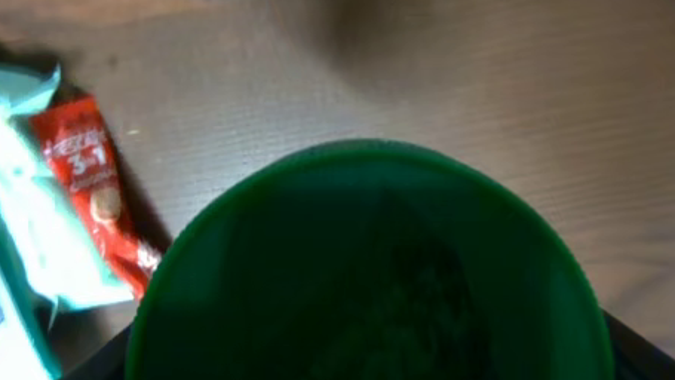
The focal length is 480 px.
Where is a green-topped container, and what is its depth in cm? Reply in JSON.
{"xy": [368, 296], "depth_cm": 7.0}
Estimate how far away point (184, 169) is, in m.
0.245
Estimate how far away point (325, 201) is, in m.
0.071
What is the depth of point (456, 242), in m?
0.071
